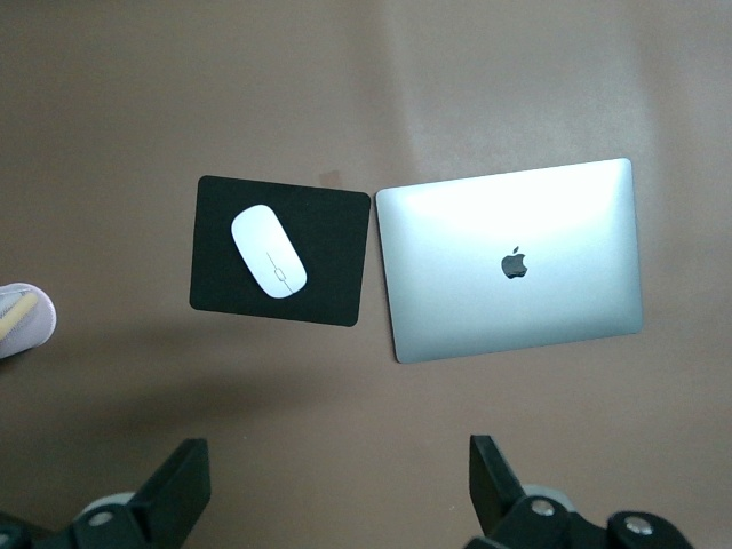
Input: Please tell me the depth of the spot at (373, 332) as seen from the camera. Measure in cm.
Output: 54.0 cm
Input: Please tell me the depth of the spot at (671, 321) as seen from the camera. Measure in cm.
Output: 53.7 cm
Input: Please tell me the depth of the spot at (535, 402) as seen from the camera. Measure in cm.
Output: 54.8 cm
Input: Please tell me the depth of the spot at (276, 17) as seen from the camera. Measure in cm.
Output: 50.4 cm
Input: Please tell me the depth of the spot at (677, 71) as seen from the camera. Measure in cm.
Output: 50.8 cm
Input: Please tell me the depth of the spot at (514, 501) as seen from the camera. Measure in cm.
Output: 11.2 cm
